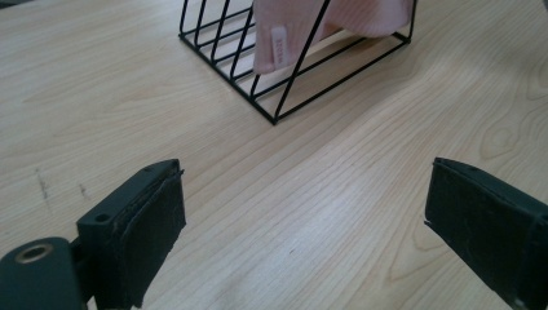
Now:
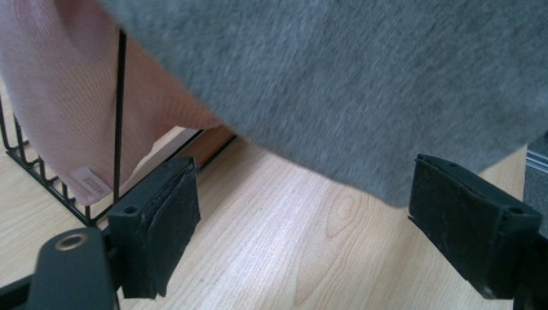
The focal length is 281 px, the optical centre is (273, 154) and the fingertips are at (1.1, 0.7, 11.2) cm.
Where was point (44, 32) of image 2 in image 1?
out of view
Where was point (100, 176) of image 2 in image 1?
[288, 42]
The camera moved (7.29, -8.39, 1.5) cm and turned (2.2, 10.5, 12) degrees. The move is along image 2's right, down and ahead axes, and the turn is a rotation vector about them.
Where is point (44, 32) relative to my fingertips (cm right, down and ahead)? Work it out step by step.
Match in image 1: out of view, so can't triangulate
Depth ≈ 11.8 cm
Right of the camera = (x - centre x) · depth / focal length = (44 - 273) · 11.8 / 281 = -9.6 cm
Down from the camera = (y - centre y) · depth / focal length = (32 - 154) · 11.8 / 281 = -5.1 cm
Offset = (right, down, depth) - fingertips = (-9.6, -5.1, 11.8) - (1.1, 0.7, 11.2) = (-10.7, -5.8, 0.6) cm
Would closing now pinch that exact spot? no
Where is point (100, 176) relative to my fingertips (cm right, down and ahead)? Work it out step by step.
Match in image 1: (288, 42)
Lens distortion: small
With the camera's turn undone = (288, 42) rotated by (-2.2, -10.5, -12) degrees = (214, 57)
Disparity in y = 57 - 176 = -119 px
Pixels from centre = 57 - 154 = -97 px
Depth = (focal length · move down - pixels from centre · move ahead) / disparity = (281 · (-8.39) - (-97) · 1.5) / (-119) = (-2357.59 - (-145.5)) / (-119) = -2212.09 / (-119) = 18.6 cm
Right of the camera ≈ -11.6 cm
Down from the camera ≈ 1.5 cm
Offset = (right, down, depth) - fingertips = (-11.6, 1.5, 18.6) - (1.1, 0.7, 11.2) = (-12.7, 0.8, 7.4) cm
Would closing now pinch that exact spot? no
